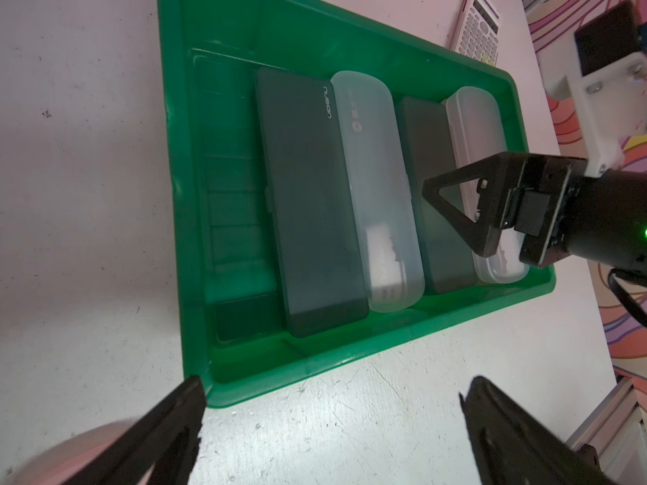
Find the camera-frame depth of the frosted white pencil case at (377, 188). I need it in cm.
Maybe 25.2cm.
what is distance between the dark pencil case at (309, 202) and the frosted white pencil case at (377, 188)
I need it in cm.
Just about 7.3cm.
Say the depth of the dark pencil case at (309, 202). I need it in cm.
Maybe 21.5cm.
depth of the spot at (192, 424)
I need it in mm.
Roughly 92mm.
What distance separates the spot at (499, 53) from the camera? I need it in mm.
Close to 442mm.
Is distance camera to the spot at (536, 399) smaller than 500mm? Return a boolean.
True
